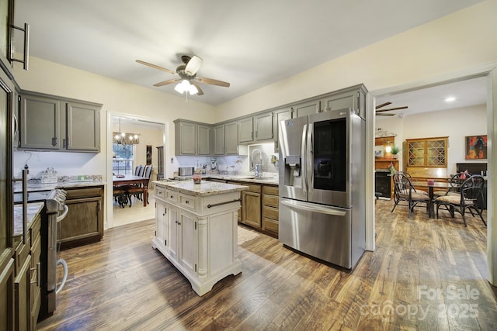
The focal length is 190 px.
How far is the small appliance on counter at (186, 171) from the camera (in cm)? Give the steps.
Opposite edges: (177, 171), (194, 171)
True size ≈ 39.8 cm
Apparent size = 194 − 177 = 17 px
Distance from the camera = focal length × true size / apparent size = 190 × 39.8 / 17 = 444.8 cm
